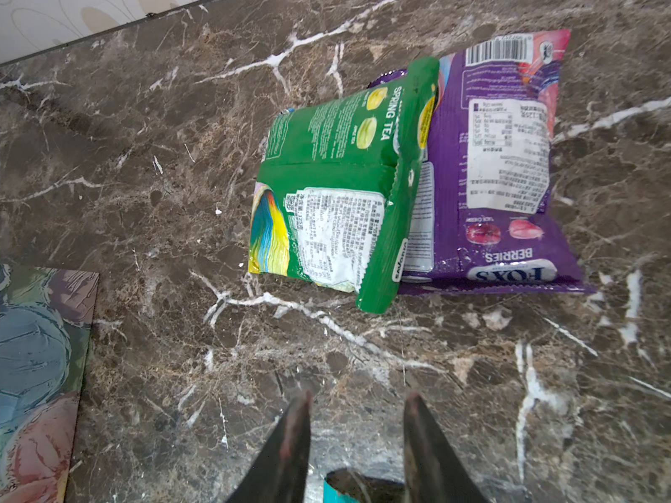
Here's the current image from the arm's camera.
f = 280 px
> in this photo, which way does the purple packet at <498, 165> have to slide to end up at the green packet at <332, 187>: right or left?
left
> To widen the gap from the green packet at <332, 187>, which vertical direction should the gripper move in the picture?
down
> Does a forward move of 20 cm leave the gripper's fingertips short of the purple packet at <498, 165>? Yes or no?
no
